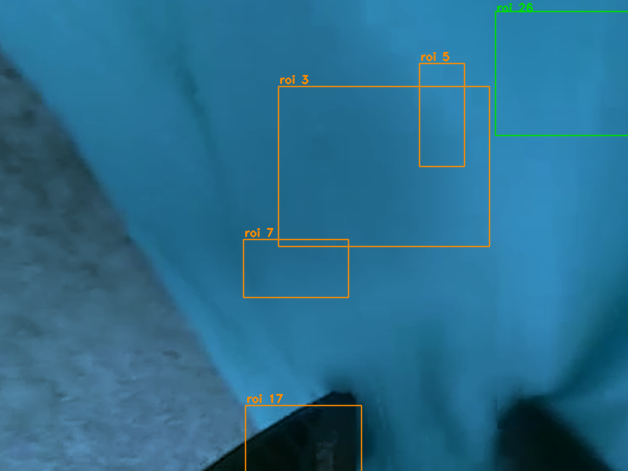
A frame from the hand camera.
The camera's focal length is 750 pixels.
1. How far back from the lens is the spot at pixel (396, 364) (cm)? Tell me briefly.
The camera is 11.7 cm from the spot at pixel (396, 364).
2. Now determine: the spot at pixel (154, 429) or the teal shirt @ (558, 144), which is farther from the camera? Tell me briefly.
It would be the spot at pixel (154, 429).
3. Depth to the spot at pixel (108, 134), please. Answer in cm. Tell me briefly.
About 10.7 cm from the camera.
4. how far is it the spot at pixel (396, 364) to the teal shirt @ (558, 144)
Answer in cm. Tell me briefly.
Around 4.3 cm, point to point.
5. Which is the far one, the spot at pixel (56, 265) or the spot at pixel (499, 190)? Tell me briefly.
The spot at pixel (56, 265).
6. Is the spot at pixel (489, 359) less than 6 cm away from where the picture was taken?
Nope.
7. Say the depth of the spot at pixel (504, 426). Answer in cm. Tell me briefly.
Looks like 11.6 cm.
